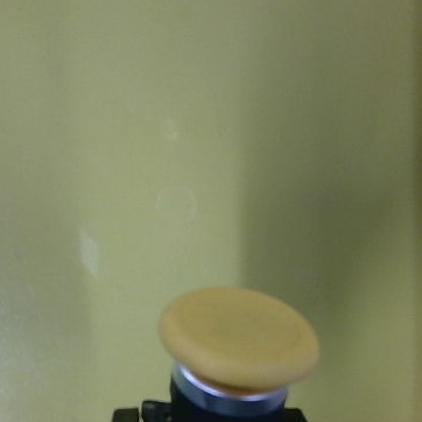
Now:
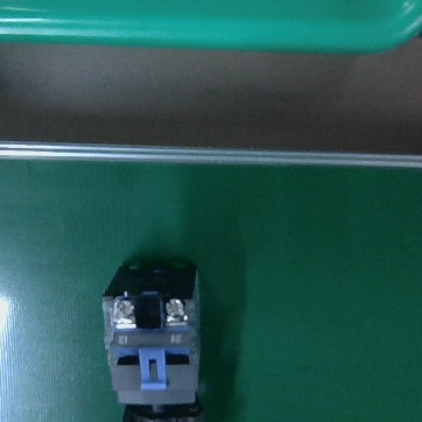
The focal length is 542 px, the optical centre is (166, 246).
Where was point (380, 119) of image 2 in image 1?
out of view
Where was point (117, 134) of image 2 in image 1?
out of view
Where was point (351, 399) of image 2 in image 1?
out of view
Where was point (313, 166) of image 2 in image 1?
out of view
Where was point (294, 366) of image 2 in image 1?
out of view
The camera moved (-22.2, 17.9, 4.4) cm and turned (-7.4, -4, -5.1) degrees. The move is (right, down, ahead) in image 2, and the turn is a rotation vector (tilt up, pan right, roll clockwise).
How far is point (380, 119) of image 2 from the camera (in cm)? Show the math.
In image 1: out of view, so can't triangulate
Depth by eye ≈ 24.0 cm
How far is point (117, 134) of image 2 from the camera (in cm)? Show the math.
In image 1: out of view, so can't triangulate
Depth by eye ≈ 25.1 cm
